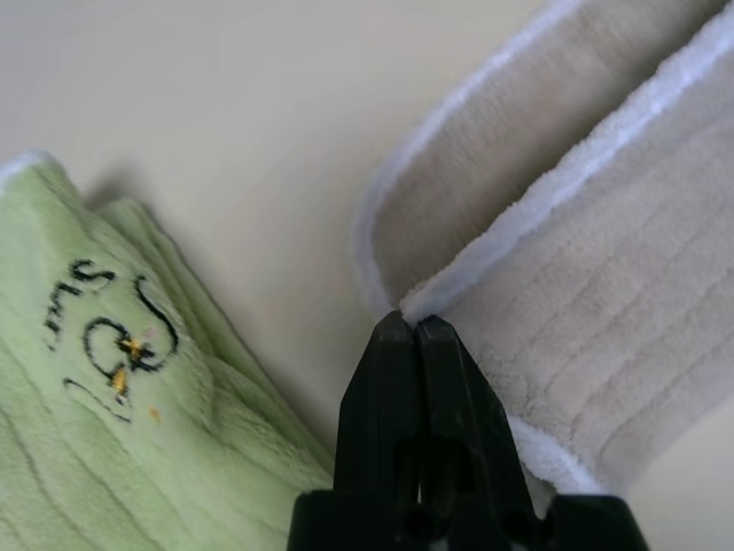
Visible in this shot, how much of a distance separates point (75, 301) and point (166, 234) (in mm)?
56

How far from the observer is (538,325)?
137 mm

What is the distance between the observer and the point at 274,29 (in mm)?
210

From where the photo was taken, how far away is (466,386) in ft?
0.284

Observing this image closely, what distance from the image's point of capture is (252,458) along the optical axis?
153 millimetres

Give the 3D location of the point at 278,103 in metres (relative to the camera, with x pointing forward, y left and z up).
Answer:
(0.204, 0.039, 0.079)

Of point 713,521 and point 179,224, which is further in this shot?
point 179,224

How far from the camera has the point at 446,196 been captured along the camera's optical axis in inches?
7.04

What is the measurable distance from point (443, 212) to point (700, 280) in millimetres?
86

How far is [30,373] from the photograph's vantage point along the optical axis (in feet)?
0.560

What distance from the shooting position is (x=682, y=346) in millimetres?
130

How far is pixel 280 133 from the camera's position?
201 millimetres

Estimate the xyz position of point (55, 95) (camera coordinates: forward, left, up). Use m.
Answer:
(0.236, 0.163, 0.097)

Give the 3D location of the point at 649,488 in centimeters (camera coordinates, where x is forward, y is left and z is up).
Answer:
(14.9, -9.4, -6.9)

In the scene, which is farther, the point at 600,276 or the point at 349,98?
the point at 349,98

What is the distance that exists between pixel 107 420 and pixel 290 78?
0.158 m

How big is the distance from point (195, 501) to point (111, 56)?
21.7 centimetres

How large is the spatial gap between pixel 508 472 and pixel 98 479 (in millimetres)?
152

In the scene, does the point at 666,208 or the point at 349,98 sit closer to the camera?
the point at 666,208

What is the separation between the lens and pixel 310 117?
199 millimetres

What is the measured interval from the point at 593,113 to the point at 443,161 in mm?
57
